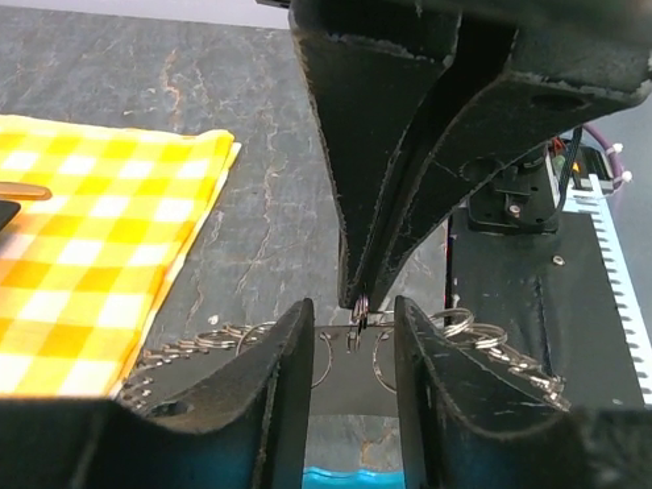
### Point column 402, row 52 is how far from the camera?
6.8 cm, roughly.

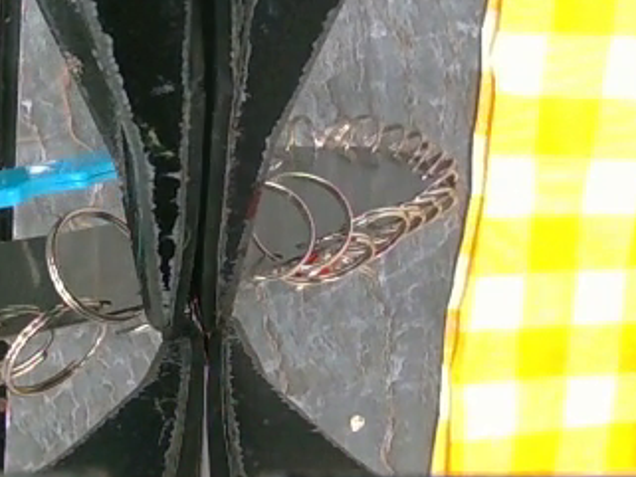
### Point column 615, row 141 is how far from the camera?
35.1 cm, roughly.

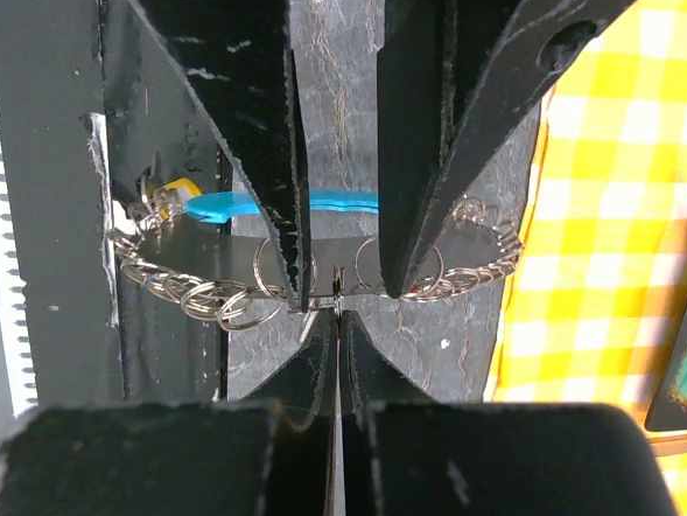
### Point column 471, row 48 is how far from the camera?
6.9 cm, roughly.

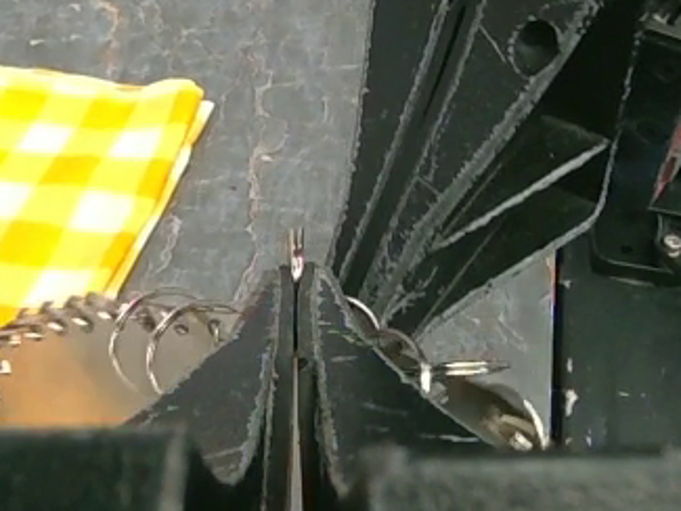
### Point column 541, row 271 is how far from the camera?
38.4 cm, roughly.

